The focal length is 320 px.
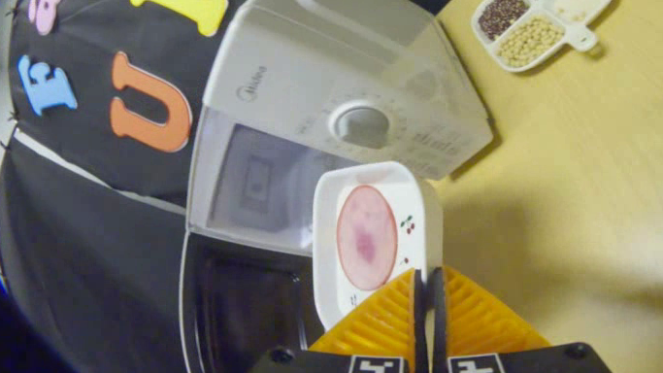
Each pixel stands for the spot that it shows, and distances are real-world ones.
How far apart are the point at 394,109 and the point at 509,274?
173 mm

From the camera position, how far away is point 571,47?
18.2 cm

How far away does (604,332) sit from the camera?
4.63 inches

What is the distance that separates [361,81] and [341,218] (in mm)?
121

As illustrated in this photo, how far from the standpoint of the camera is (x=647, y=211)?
11.4 centimetres

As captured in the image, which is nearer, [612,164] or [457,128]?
[612,164]

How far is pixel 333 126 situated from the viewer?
0.232 m

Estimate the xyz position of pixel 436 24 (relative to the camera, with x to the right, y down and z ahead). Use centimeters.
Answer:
(13.3, -25.3, 35.6)

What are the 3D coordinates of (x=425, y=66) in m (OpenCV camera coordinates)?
(0.077, -0.116, 0.239)

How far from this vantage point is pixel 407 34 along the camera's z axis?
0.266 meters

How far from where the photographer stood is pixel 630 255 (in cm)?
12.0

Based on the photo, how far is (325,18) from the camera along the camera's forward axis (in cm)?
19.9

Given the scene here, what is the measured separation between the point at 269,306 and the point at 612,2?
62.1cm

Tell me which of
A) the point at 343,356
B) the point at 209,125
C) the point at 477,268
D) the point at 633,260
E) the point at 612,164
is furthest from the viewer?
the point at 209,125

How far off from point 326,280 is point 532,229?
0.170 m

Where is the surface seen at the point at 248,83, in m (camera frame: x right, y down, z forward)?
(-0.060, -0.076, 0.197)

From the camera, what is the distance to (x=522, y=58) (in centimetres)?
22.0

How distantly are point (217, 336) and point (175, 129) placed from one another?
24.23 inches

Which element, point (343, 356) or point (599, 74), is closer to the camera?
point (343, 356)

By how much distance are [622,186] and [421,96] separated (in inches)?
6.41

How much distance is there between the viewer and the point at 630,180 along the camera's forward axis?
0.130 meters

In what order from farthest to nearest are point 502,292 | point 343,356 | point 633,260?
point 502,292 → point 633,260 → point 343,356

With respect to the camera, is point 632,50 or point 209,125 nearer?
point 632,50
